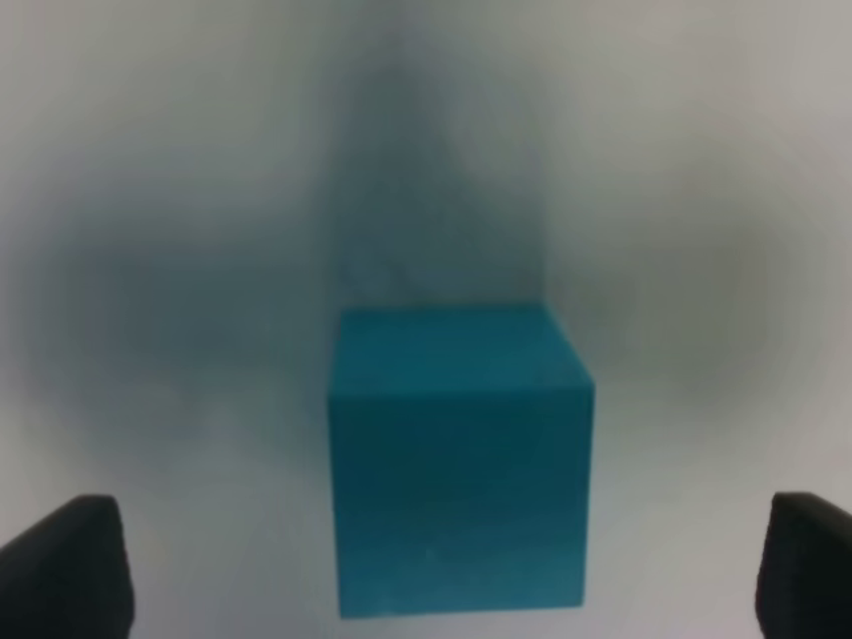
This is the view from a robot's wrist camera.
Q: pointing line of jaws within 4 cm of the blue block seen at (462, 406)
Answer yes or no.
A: yes
